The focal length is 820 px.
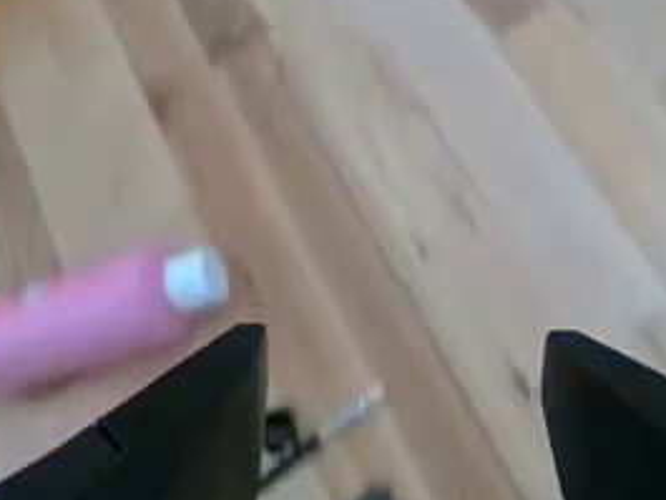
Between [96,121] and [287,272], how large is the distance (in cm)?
16.0

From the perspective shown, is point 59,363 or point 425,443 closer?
point 425,443

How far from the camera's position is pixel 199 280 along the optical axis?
0.39 meters

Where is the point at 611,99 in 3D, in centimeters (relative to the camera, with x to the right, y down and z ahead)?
(12.7, -6.9, 36.9)

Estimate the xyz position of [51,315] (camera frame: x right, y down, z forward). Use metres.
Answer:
(-0.138, 0.032, 0.401)

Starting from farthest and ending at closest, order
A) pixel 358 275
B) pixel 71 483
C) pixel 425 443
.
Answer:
pixel 358 275 → pixel 425 443 → pixel 71 483

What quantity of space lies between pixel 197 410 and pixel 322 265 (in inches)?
12.77

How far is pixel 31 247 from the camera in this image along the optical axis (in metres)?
0.47

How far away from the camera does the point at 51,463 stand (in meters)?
0.07

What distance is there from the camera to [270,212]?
421 millimetres

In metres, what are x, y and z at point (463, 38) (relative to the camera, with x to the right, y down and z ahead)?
(0.065, -0.105, 0.402)

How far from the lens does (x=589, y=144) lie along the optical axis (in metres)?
0.37

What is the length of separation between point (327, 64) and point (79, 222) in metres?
0.17

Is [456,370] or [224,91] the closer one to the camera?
[456,370]

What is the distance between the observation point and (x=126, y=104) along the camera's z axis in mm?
472

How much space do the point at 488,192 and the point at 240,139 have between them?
0.14 meters

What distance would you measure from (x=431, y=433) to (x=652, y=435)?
0.30m

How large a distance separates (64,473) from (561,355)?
0.06 metres

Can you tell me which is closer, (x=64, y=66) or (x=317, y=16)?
(x=317, y=16)

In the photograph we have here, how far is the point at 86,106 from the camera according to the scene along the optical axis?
0.48m

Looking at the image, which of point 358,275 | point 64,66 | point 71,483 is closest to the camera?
point 71,483

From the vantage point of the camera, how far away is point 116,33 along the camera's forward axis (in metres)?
0.49

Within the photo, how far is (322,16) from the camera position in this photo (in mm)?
436
